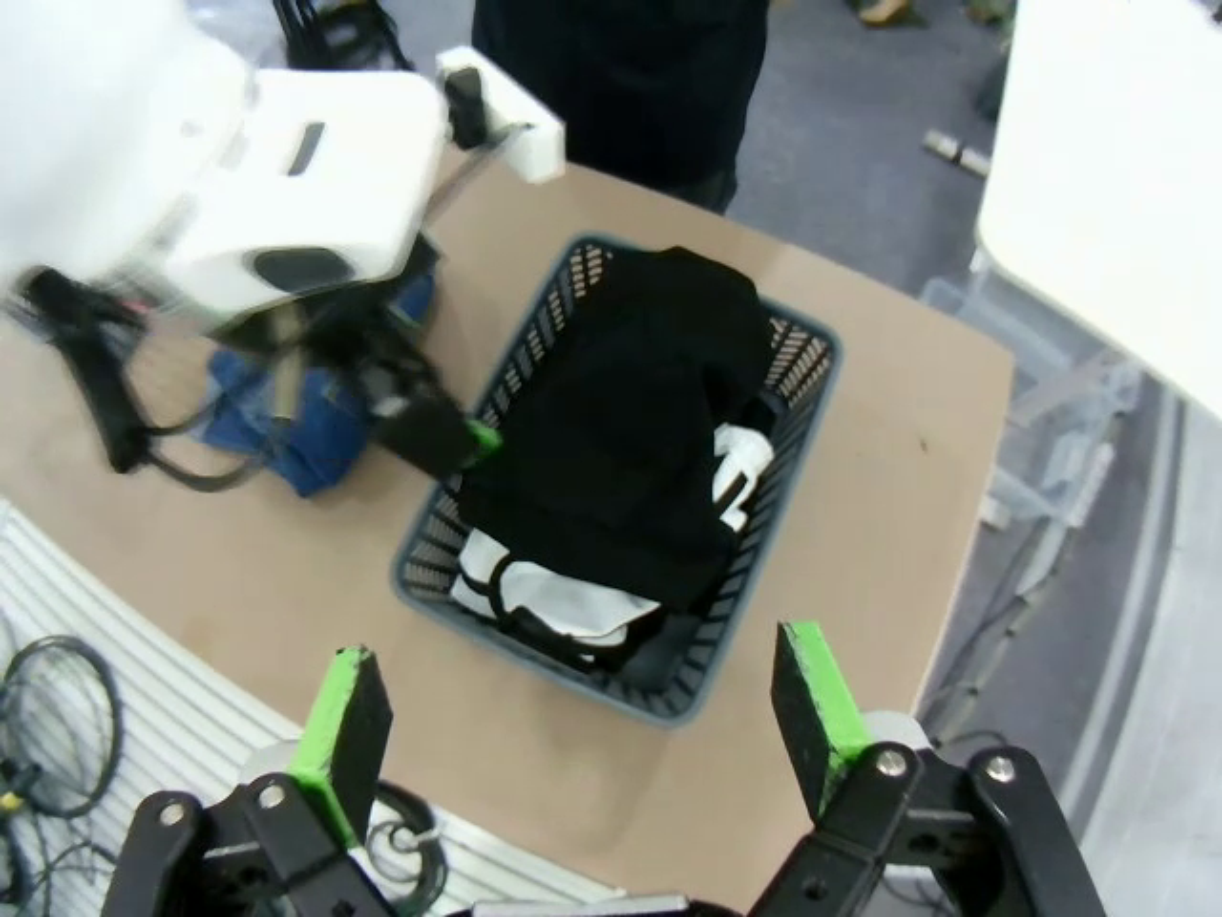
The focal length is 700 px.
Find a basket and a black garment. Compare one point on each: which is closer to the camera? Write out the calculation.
Basket: at (697, 667), depth ≈ 46.9 cm
Black garment: at (596, 488), depth ≈ 40.6 cm
Depths: 40.6 < 46.9
Closer to the camera: black garment
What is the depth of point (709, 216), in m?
0.65
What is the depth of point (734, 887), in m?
0.50
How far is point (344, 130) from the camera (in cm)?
17.1
